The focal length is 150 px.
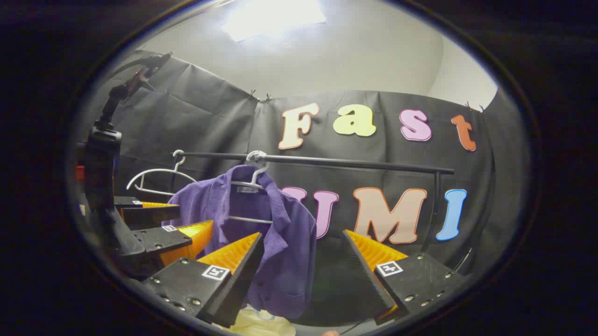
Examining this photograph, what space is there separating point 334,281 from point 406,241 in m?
0.404

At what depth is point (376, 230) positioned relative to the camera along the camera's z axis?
55.3cm

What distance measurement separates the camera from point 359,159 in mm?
684

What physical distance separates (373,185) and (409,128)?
427mm

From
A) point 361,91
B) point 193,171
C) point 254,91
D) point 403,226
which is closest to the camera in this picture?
point 403,226

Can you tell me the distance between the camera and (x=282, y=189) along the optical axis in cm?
79.4

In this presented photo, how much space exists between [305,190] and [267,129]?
21.99 inches

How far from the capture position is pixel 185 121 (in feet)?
2.070

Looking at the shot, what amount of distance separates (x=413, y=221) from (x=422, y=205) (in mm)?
92

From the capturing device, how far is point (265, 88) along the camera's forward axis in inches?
46.10

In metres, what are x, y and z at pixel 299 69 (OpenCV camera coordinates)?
(-0.004, -0.945, 0.945)

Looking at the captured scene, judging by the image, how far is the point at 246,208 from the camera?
1.033 feet

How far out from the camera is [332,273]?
1.788 feet

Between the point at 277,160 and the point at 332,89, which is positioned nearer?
the point at 277,160

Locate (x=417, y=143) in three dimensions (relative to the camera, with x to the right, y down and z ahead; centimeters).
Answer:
(60.9, -16.7, 58.5)

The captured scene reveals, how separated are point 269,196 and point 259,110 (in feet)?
3.355

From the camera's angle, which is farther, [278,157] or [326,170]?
[326,170]

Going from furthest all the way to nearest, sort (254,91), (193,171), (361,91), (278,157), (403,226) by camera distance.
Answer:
(254,91), (361,91), (193,171), (403,226), (278,157)

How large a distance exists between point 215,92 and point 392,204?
1.277 metres

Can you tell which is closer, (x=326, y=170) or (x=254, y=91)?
(x=326, y=170)

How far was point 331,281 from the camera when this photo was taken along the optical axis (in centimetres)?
52.7

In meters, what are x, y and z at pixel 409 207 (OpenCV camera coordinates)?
(0.485, 0.183, 0.520)

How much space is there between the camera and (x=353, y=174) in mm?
660
